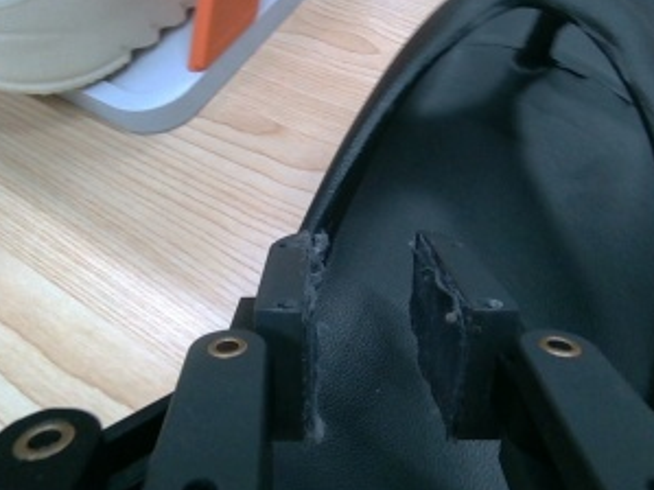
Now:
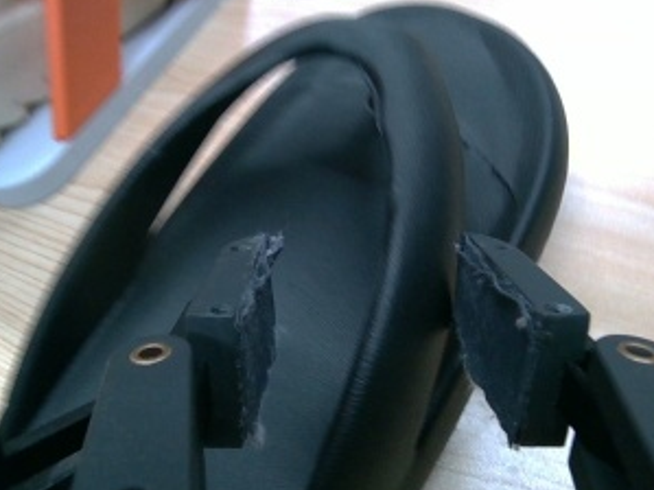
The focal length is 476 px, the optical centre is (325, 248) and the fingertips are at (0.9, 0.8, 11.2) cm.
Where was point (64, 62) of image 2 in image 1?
out of view
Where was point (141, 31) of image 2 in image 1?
out of view
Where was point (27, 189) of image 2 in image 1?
[158, 117]
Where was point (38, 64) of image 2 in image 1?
out of view
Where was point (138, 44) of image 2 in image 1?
out of view
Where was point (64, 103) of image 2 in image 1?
[206, 34]
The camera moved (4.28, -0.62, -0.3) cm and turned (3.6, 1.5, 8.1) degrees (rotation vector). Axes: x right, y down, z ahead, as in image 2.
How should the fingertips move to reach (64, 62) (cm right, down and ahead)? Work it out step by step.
In image 1: out of view, so can't triangulate
Estimated depth ≈ 17.9 cm
Right of the camera = (x - centre x) * depth / focal length = (64 - 325) * 17.9 / 476 = -9.8 cm
Down from the camera = (y - centre y) * depth / focal length = (62 - 248) * 17.9 / 476 = -7.0 cm
Offset = (right, down, depth) - fingertips = (-9.8, -7.0, 17.9) - (0.9, 0.8, 11.2) = (-10.7, -7.8, 6.7) cm
Between the fingers? no
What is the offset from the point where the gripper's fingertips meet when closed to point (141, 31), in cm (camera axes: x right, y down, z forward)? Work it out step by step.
In image 1: out of view, so can't triangulate
Estimated depth ≈ 22.9 cm
Right of the camera ≈ -9.0 cm
Down from the camera ≈ -10.5 cm
Offset = (right, down, depth) - fingertips = (-9.0, -10.5, 22.9) - (0.9, 0.8, 11.2) = (-9.9, -11.3, 11.7) cm
Between the fingers? no
